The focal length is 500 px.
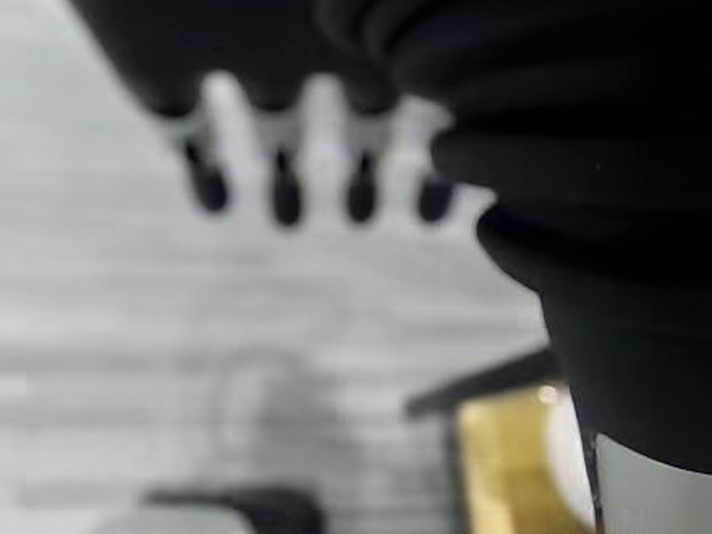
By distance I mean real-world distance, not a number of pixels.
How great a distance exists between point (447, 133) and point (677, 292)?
0.039 m

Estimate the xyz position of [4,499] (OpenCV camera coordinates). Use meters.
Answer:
(-0.357, 0.236, 0.494)

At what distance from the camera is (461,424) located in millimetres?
542

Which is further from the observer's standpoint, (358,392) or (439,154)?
(358,392)

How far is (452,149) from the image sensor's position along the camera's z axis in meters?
0.080

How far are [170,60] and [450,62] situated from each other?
0.190 feet

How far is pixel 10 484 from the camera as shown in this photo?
50.0 centimetres

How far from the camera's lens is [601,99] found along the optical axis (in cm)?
6.3

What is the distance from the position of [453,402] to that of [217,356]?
11.04 inches

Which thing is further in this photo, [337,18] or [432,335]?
[432,335]

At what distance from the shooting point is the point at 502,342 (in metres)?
0.688

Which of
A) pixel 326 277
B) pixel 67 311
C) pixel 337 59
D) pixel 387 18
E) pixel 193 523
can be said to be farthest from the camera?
pixel 326 277

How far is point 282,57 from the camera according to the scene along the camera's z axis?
10.4cm

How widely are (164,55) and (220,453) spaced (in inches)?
21.04

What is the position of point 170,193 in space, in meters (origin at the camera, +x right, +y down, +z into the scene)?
(-0.242, -0.095, 0.667)

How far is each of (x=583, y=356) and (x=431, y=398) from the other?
51.6 centimetres

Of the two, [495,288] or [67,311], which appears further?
[495,288]

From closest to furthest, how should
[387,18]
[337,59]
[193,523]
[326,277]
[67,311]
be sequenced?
[387,18] < [337,59] < [193,523] < [67,311] < [326,277]

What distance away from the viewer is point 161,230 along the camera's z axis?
642 millimetres

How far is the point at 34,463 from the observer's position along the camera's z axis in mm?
512

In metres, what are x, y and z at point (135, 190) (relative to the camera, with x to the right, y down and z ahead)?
(-0.283, -0.098, 0.656)

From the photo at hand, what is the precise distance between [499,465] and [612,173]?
1.650 feet

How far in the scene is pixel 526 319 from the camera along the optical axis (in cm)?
71.1
